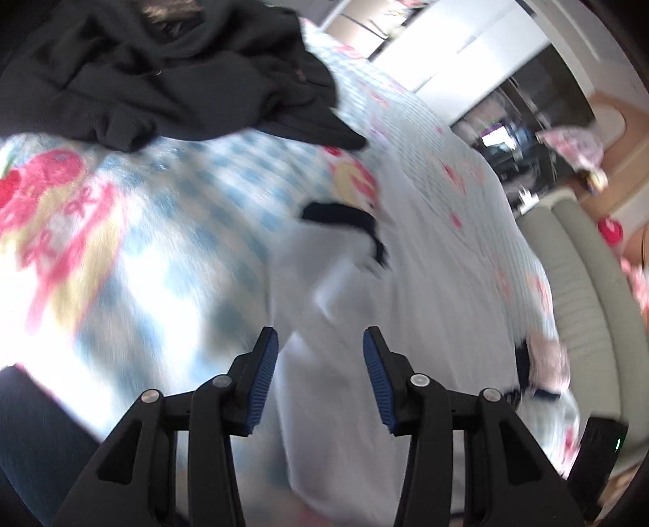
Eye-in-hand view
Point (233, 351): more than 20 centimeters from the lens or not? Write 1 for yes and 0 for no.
0

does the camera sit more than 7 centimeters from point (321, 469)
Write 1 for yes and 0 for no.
1

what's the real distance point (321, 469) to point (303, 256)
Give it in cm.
13.7 centimeters

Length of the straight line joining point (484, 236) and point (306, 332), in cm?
69.0 centimeters

